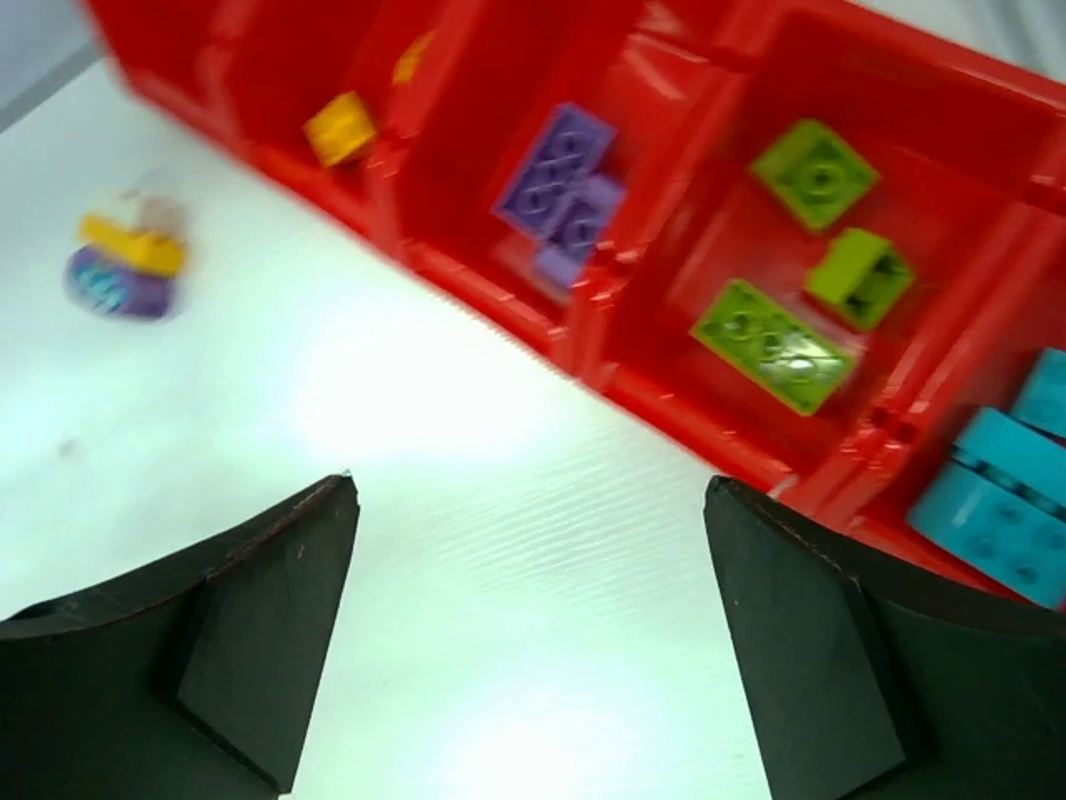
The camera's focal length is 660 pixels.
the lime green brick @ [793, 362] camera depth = 0.29 meters
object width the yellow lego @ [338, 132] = 0.04 meters
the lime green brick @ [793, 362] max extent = 0.06 meters
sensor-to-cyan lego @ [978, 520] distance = 0.25 meters
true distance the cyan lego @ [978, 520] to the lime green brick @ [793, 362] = 0.09 meters
